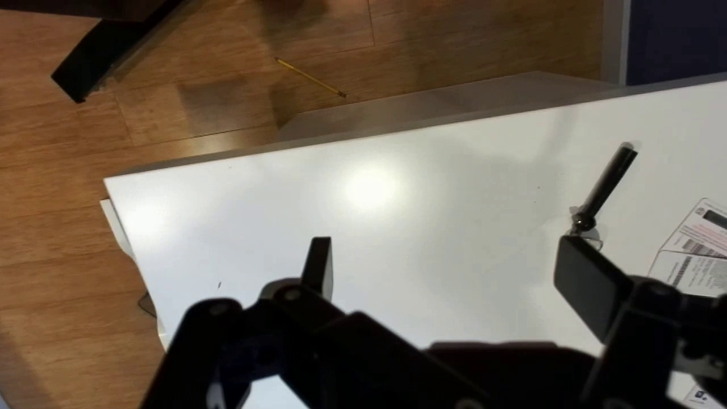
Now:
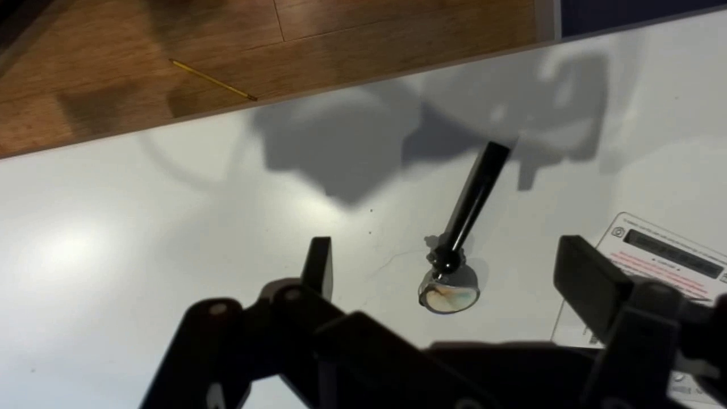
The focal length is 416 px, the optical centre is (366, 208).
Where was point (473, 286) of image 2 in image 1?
[598, 240]
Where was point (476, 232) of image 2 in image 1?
[604, 205]
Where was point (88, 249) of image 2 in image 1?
[359, 201]
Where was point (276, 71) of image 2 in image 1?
[365, 71]
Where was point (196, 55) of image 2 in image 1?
[297, 55]
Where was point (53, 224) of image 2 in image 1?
[343, 184]
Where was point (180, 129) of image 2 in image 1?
[433, 131]
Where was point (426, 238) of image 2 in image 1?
[570, 208]
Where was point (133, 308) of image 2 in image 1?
[375, 241]
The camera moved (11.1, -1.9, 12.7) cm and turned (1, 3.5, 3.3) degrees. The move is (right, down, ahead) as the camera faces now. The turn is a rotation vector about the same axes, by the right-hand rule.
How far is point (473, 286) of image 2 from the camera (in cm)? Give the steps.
Same point in image 1: (598, 240)
Lens distortion: small
With the camera's turn undone = (598, 240) rotated by (-1, -3.5, -3.3) degrees = (568, 234)
Shift in x = 568 − 473 = 95 px
Pixels from centre = 568 − 366 = 202 px
Depth = (focal length × move right − pixels from centre × move ahead) / shift = (416 × 11.1 − 202 × 12.7) / 95 = (4617.6 − 2565.4) / 95 = 2052.2 / 95 = 21.6 cm
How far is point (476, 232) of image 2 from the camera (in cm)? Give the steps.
Same point in image 1: (604, 205)
Lens distortion: small
With the camera's turn undone = (604, 205) rotated by (-1, -3.5, -3.3) degrees = (571, 200)
Shift in x = 571 − 476 = 95 px
Pixels from centre = 571 − 366 = 205 px
Depth = (focal length × move right − pixels from centre × move ahead) / shift = (416 × 11.1 − 205 × 12.7) / 95 = (4617.6 − 2603.5) / 95 = 2014.1 / 95 = 21.2 cm
